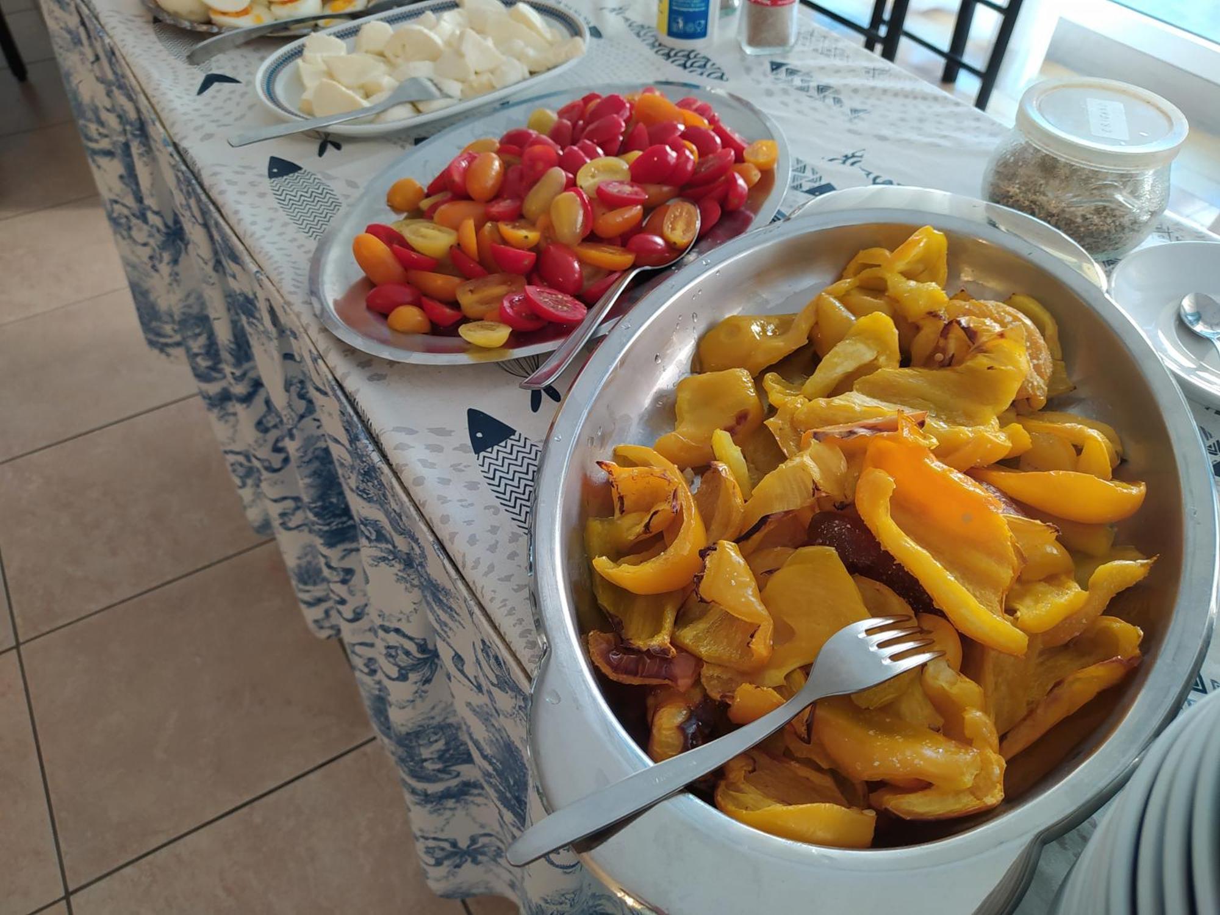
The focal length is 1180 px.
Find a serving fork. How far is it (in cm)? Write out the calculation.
Position in the image: (666, 777)
Edges: (509, 861), (918, 627)
Size in the image = √((918 − 509)² + (861 − 627)²) = 471 px
Real size ≈ 20.5 cm
Depth = focal length × real size / size in the image = 1180 × 20.5 / 471 = 51.4 cm
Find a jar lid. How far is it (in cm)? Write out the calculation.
Position in the image: (1101, 122)
Edges: (1017, 107), (1184, 136)
Size in the image = √((1184 − 1017)² + (136 − 107)²) = 169 px
Real size ≈ 10.7 cm
Depth = focal length × real size / size in the image = 1180 × 10.7 / 169 = 74.7 cm
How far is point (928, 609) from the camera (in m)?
0.55
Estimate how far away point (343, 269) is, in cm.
79.4
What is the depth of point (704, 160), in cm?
80.6
